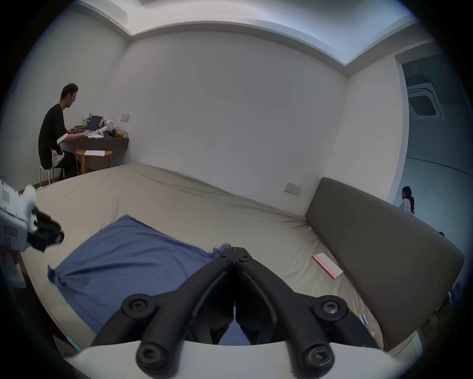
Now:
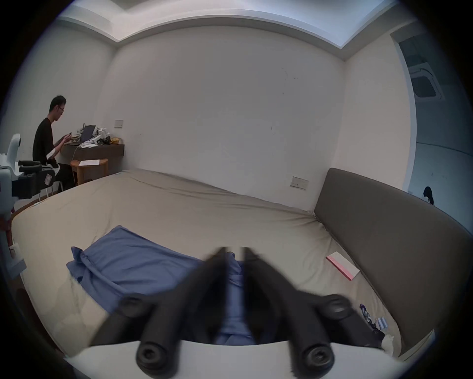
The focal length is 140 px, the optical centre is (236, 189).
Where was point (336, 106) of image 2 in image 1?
[334, 119]
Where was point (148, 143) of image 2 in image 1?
[153, 140]
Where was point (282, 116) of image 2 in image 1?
[282, 125]
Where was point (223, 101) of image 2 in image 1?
[228, 106]
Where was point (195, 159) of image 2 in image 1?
[197, 159]
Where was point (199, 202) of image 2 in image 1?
[199, 199]
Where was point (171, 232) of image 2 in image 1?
[174, 224]
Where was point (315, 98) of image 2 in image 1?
[315, 110]
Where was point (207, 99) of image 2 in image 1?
[214, 103]
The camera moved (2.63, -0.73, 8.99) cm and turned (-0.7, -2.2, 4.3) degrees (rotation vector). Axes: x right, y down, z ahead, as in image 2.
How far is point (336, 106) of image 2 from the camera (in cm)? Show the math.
Match in image 1: (334, 119)
Lens distortion: too large to triangulate
Estimated depth ~ 101.6 cm
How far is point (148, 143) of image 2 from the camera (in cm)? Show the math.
Match in image 1: (153, 140)
Lens distortion: too large to triangulate
Estimated depth ~ 126.0 cm
